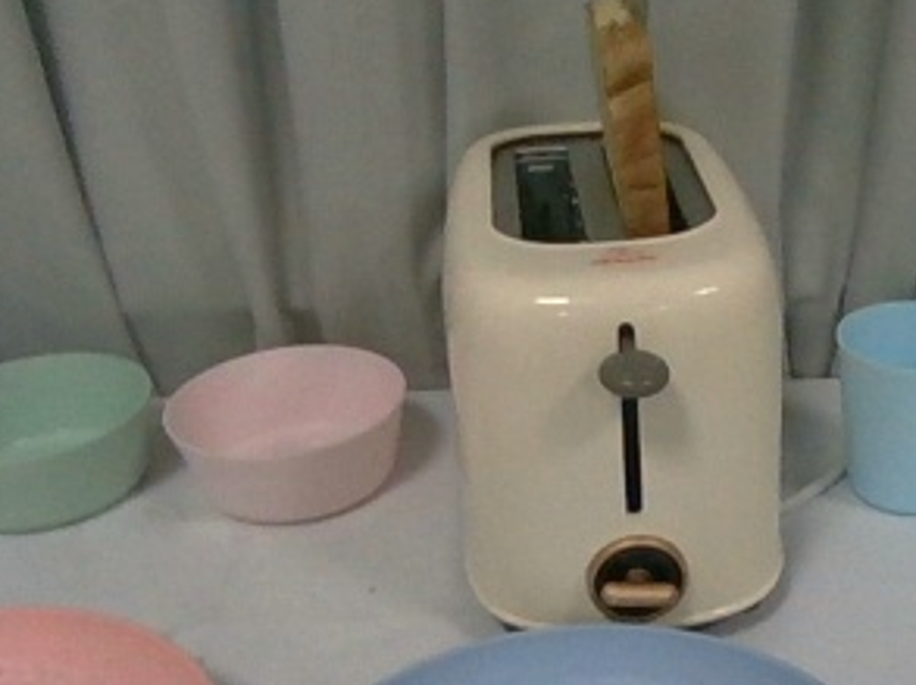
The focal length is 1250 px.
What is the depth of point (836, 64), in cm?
61.6
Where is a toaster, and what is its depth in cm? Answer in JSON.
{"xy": [611, 355], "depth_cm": 44.4}
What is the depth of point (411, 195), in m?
0.645
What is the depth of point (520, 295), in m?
0.446
